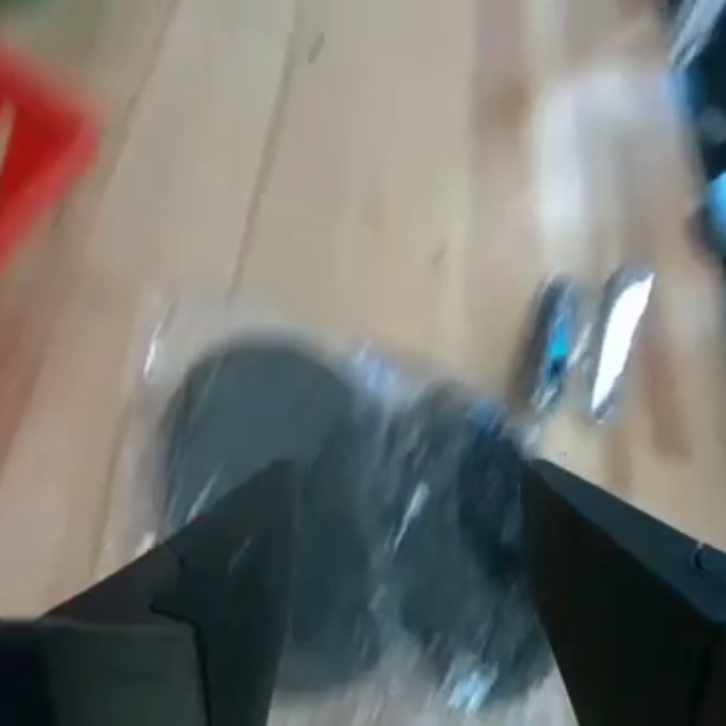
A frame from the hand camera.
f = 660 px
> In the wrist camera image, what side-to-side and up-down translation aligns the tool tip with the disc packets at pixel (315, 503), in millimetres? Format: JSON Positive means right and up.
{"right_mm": -24, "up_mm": -46}
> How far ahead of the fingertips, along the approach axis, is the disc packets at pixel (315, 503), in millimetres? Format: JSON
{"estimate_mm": 68}
